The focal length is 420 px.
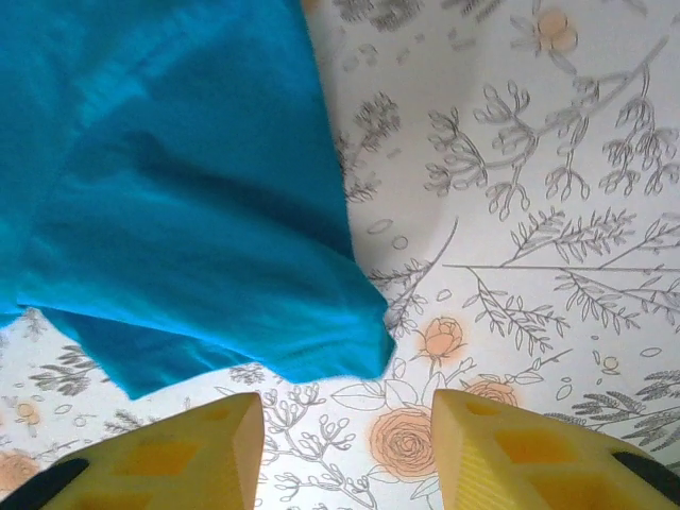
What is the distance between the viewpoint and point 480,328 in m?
0.184

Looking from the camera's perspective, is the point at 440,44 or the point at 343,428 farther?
the point at 343,428

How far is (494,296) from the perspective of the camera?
0.180 m

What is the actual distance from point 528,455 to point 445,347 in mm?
116

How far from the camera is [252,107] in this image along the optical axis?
6.79 inches

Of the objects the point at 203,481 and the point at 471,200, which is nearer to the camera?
the point at 203,481

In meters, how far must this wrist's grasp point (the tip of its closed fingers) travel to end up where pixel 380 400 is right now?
0.110

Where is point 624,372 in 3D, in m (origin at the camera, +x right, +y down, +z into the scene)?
(0.123, 0.052, 0.180)

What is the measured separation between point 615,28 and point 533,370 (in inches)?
5.57

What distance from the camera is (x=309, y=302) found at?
16.7 cm

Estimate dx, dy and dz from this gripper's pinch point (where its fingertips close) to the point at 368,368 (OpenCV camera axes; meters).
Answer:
(0.010, 0.014, 0.090)

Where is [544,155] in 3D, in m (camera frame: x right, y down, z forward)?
(0.081, -0.040, 0.167)

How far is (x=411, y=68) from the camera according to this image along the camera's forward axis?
16.7 cm

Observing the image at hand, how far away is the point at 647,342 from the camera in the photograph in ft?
0.577

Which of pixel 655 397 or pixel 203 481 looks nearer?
pixel 203 481

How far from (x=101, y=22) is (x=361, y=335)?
0.561 feet

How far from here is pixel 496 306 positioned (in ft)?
0.593

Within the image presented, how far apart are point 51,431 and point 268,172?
19.0 cm

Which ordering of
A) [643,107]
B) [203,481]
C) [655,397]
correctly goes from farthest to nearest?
[655,397] > [643,107] > [203,481]

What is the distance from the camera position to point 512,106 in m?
0.164

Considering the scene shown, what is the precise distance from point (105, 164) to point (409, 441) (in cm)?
18.9

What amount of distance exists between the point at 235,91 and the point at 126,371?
142mm

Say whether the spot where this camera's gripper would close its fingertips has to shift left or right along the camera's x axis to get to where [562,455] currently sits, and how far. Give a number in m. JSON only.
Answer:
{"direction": "right", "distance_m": 0.035}

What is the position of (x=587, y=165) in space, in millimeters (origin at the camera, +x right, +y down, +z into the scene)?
(98, -36, 165)

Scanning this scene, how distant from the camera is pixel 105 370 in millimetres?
202

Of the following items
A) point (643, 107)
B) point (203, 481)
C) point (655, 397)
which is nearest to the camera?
point (203, 481)

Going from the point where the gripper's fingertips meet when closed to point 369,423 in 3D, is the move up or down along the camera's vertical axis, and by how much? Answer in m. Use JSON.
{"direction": "down", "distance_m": 0.046}
